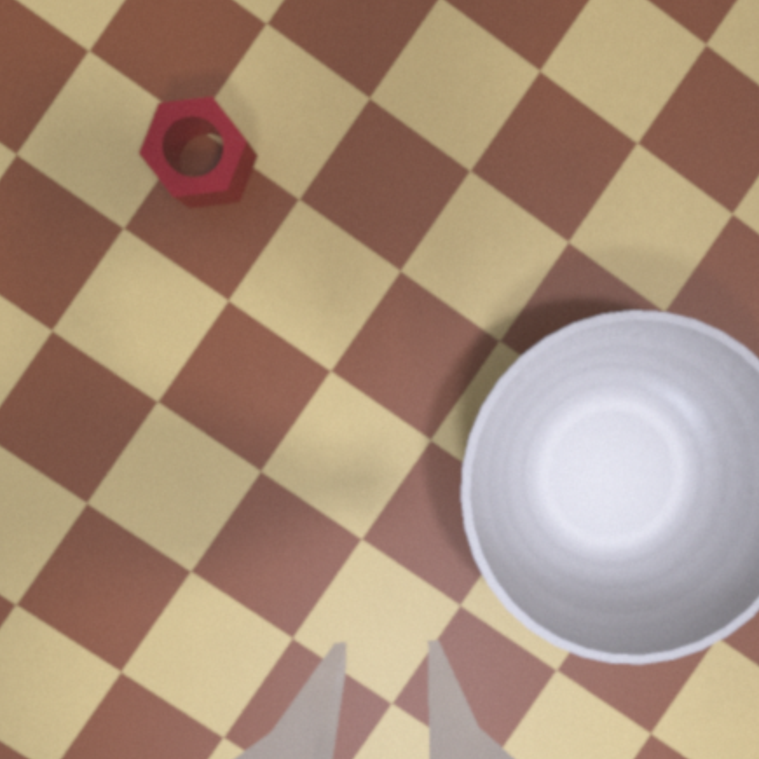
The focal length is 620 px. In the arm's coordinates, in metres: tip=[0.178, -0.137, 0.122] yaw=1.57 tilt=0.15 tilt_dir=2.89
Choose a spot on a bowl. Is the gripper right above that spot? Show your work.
Bowl: pixel (635, 487)
Spot straight below the gripper: (392, 539)
Error right in the image ~ 0.094 m
Error up in the image ~ 0.018 m
Image right, in the arm's axes = (cos(yaw), sin(yaw)) = (cos(1.57), sin(1.57)) = (0.001, 1.000)
Image up, in the arm's axes = (-sin(yaw), cos(yaw)) = (-1.000, 0.001)
Move = error right * image right + error up * image up = 0.094 * (0.001, 1.000) + 0.018 * (-1.000, 0.001) = (-0.018, 0.094) m
Goal = tip + move = (0.178, -0.137) + (-0.018, 0.094) = (0.160, -0.043) m
Length of the move = sqrt((-0.018)**2 + 0.094**2) = 0.096 m
Lined up (within 0.02 m)? 0.096 >= 0.02, so no
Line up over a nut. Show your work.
Nut: pixel (178, 133)
Spot straight below the gripper: (392, 539)
Error right in the image ~ -0.071 m
Error up in the image ~ 0.151 m
Image right, in the arm's axes = (cos(yaw), sin(yaw)) = (cos(1.57), sin(1.57)) = (0.001, 1.000)
Image up, in the arm's axes = (-sin(yaw), cos(yaw)) = (-1.000, 0.001)
Move = error right * image right + error up * image up = -0.071 * (0.001, 1.000) + 0.151 * (-1.000, 0.001) = (-0.151, -0.071) m
Goal = tip + move = (0.178, -0.137) + (-0.151, -0.071) = (0.027, -0.208) m
Length of the move = sqrt((-0.151)**2 + (-0.071)**2) = 0.167 m
Lined up before moving (within 0.02 m)? 0.167 >= 0.02, so no
